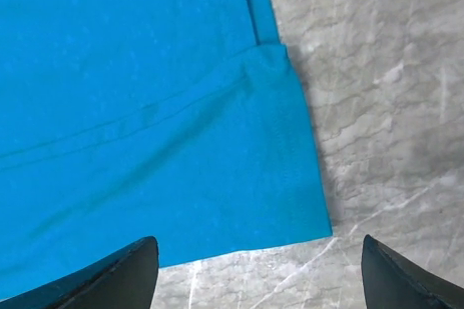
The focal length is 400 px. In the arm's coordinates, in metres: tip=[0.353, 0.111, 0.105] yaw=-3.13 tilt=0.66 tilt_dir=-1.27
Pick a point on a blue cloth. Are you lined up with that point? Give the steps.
Blue cloth: pixel (124, 105)
Where the gripper would land if it went straight down: (298, 192)
Gap right in the image ≈ -0.109 m
Gap up in the image ≈ 0.051 m
Image right, in the arm's axes = (cos(yaw), sin(yaw)) = (cos(-3.13), sin(-3.13)) = (-1.000, -0.012)
Image up, in the arm's axes = (-sin(yaw), cos(yaw)) = (0.012, -1.000)
Move = gap right × image right + gap up × image up = -0.109 × (-1.000, -0.012) + 0.051 × (0.012, -1.000) = (0.110, -0.050) m
Target = tip + move = (0.353, 0.111) + (0.110, -0.050) = (0.463, 0.061) m
Distance to move = √(0.110² + (-0.050)²) = 0.121 m
Lined up (within 0.02 m)? 0.121 ≥ 0.02, so no
